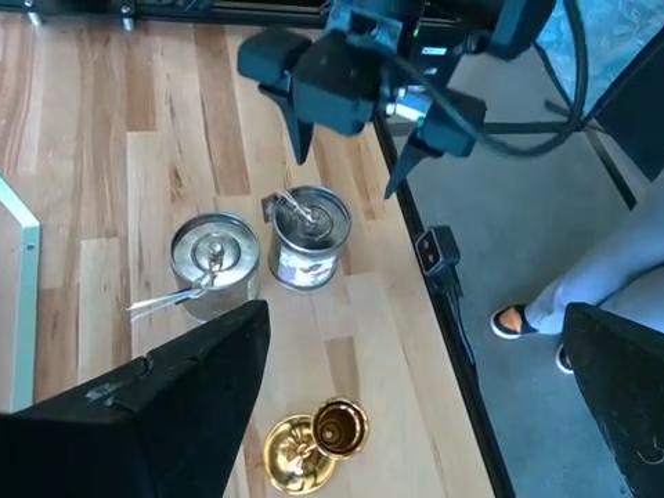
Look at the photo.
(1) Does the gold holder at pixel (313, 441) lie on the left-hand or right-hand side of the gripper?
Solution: For the gold holder at pixel (313, 441), it's left.
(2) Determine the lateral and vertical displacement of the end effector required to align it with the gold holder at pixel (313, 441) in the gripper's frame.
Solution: Aligning the claw with the gold holder at pixel (313, 441) in the gripper's own frame takes 2.8 inches left and 9.9 inches down.
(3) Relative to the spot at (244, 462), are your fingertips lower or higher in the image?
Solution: In the image, the fingertips appear higher than the spot at (244, 462).
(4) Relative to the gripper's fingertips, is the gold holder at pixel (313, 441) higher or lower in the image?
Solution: In the image, the gold holder at pixel (313, 441) appears lower than the gripper's fingertips.
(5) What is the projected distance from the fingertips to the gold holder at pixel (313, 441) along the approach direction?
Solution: The gold holder at pixel (313, 441) is 9.2 inches ahead.
